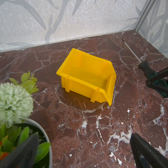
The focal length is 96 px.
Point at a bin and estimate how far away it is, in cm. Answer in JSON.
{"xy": [87, 76], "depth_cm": 37.1}
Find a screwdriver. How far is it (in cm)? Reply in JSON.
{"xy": [145, 68], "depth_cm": 21.6}
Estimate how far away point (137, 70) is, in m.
0.441
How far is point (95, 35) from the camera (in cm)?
58.1
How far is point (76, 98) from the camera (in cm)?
32.1
